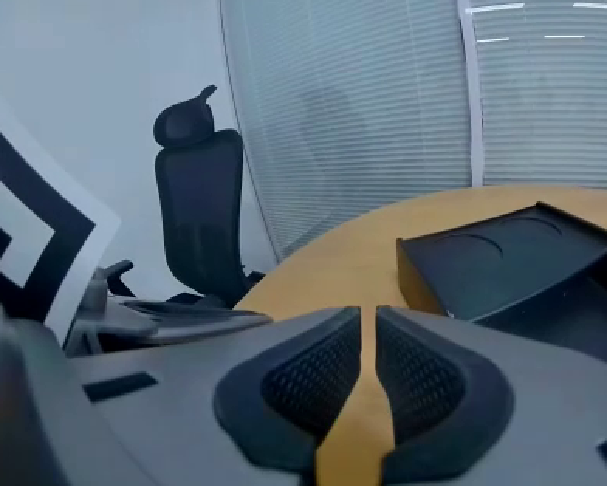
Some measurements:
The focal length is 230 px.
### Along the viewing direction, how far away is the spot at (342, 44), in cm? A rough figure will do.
60 cm

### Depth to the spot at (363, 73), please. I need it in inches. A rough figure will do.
24 in

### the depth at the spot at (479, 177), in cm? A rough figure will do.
54 cm

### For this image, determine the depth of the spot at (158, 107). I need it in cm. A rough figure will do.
98 cm

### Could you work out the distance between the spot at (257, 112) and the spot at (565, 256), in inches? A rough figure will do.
46 in

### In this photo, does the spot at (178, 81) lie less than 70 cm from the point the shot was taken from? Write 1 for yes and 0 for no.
0

